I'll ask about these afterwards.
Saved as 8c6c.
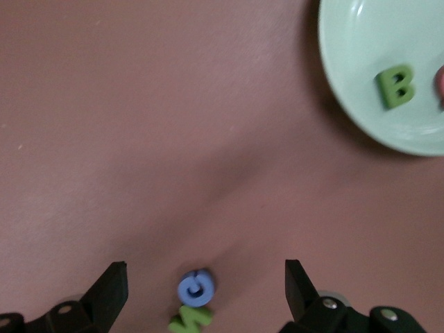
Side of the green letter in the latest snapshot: right.
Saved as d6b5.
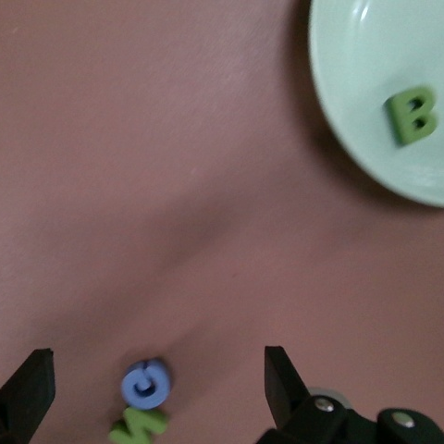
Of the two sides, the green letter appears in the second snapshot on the right.
